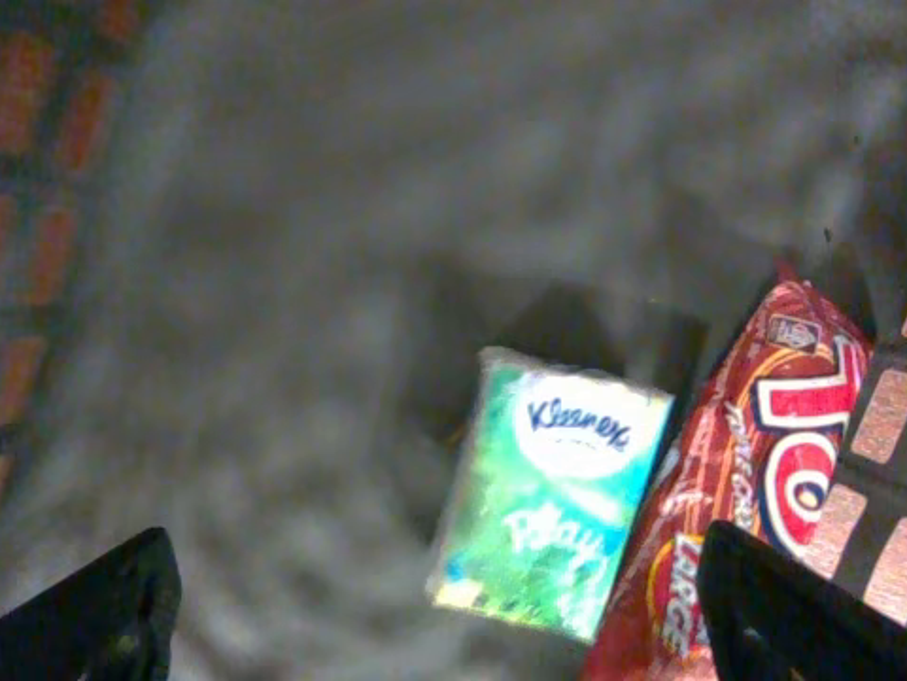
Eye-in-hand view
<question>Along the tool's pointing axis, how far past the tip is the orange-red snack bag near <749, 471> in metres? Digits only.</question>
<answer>0.069</answer>
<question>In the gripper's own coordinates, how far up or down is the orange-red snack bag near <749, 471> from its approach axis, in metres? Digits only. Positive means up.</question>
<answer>-0.037</answer>
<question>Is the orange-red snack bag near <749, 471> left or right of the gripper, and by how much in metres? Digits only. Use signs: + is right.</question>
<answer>0.088</answer>
